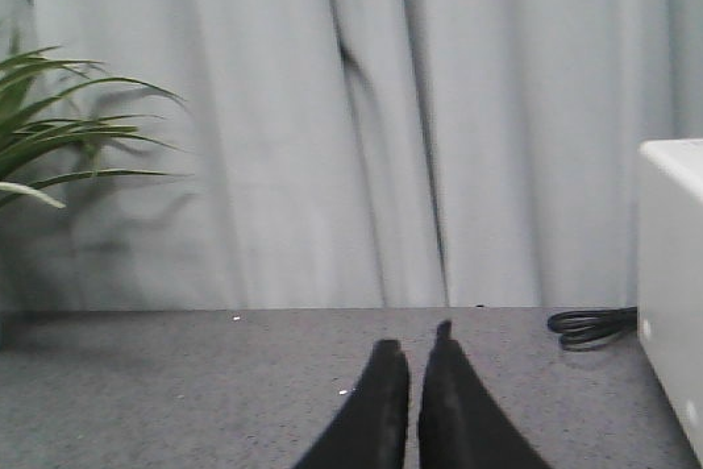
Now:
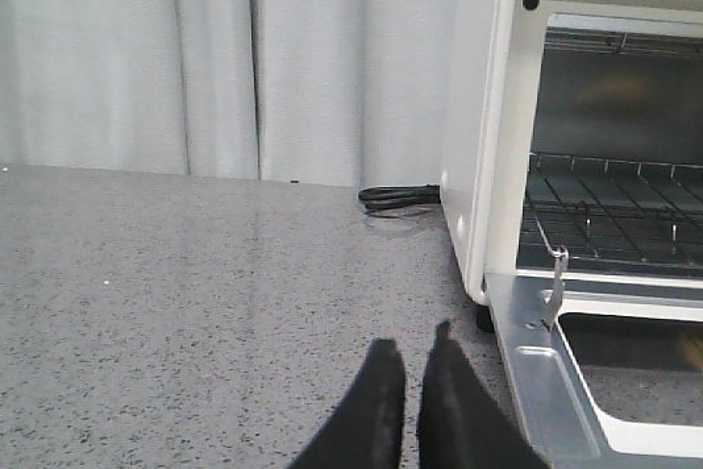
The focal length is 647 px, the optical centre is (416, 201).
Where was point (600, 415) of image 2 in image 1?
out of view
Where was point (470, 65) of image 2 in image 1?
[677, 249]
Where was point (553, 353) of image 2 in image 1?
out of view
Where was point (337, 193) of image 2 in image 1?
[523, 316]
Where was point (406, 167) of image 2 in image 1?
[584, 281]
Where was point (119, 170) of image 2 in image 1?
[324, 307]
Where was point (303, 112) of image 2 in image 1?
[482, 242]
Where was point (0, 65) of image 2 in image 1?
[221, 227]
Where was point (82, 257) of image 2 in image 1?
hidden
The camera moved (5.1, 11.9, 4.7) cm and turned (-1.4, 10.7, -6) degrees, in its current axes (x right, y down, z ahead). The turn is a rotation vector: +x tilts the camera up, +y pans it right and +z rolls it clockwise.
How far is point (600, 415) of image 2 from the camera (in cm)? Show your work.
Same point in image 1: out of view, so can't triangulate
Estimated depth ≈ 25.6 cm
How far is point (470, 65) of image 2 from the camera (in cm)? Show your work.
Same point in image 1: (677, 249)
Lens distortion: small
With the camera's turn undone = (677, 249) rotated by (1.4, -10.7, 6) degrees = (540, 250)
Disparity in y = 250 - 65 = 185 px
Pixels from centre = 250 - 201 = 49 px
Depth = (focal length × move down - pixels from centre × move ahead) / disparity = (647 × 11.9 - 49 × 4.7) / 185 = (7699.3 - 230.3) / 185 = 7469 / 185 = 40.4 cm
